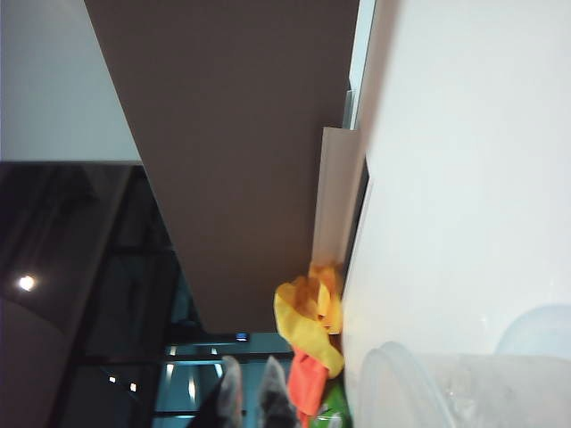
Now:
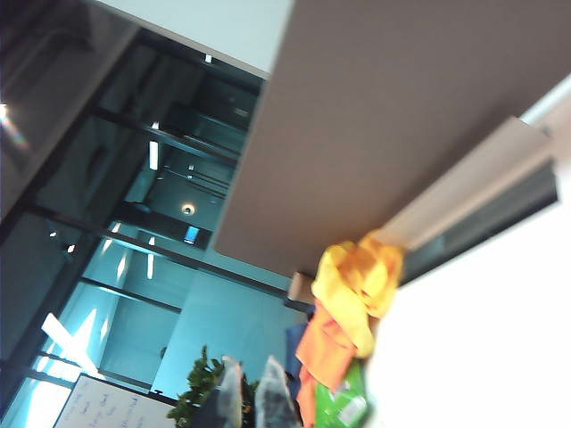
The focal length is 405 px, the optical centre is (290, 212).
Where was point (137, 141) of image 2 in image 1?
[165, 263]
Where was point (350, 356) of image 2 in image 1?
[323, 379]
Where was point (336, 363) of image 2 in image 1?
[314, 390]
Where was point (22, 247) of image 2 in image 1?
[87, 400]
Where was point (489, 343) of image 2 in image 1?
[372, 314]
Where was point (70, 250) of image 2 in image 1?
[132, 388]
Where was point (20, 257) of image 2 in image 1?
[88, 410]
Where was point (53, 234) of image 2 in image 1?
[112, 379]
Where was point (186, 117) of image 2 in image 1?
hidden
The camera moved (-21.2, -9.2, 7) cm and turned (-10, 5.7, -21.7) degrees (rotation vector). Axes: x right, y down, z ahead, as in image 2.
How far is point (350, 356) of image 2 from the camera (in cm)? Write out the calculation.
In image 1: (323, 379)
Lens distortion: small
With the camera's turn undone = (323, 379) rotated by (10, -5.7, 21.7) degrees = (235, 296)
Shift in x = 235 - 350 = -115 px
Pixels from centre = 235 - 290 = -55 px
Depth = (focal length * move right - pixels from centre * move ahead) / shift = (405 * (-21.2) - (-55) * 7) / (-115) = (-8586 - (-385)) / (-115) = -8201 / (-115) = 71.3 cm
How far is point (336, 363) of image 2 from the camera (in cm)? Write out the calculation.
In image 1: (314, 390)
Lens distortion: small
With the camera's turn undone = (314, 390) rotated by (10, -5.7, 21.7) degrees = (223, 302)
Shift in x = 223 - 336 = -113 px
Pixels from centre = 223 - 290 = -67 px
Depth = (focal length * move right - pixels from centre * move ahead) / shift = (405 * (-21.2) - (-67) * 7) / (-113) = (-8586 - (-469)) / (-113) = -8117 / (-113) = 71.8 cm
